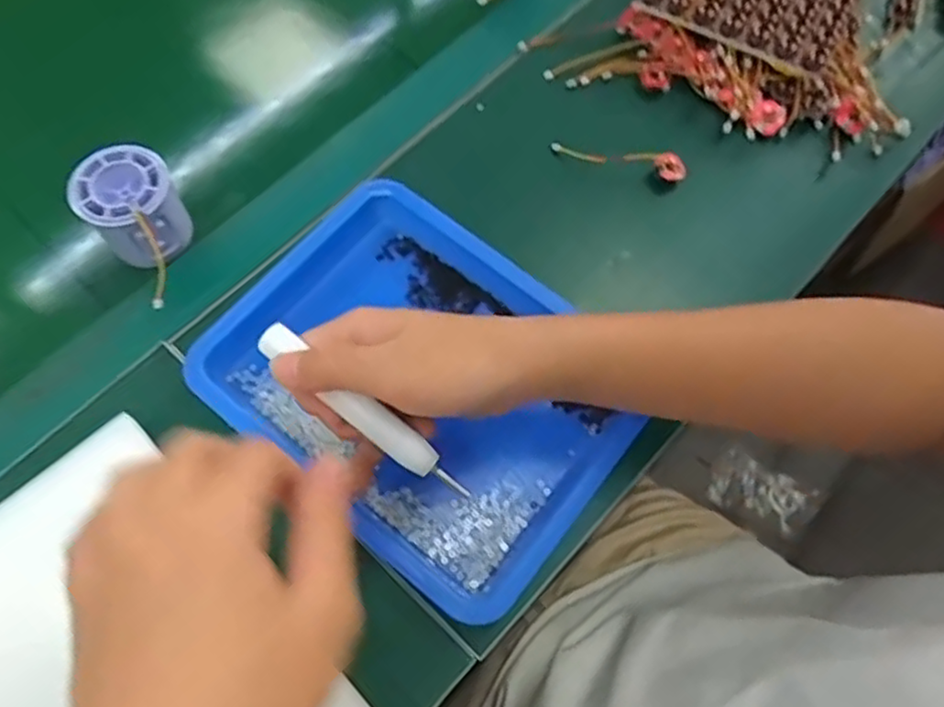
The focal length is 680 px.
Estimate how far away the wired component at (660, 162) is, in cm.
44.6
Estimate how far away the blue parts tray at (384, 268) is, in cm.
38.4
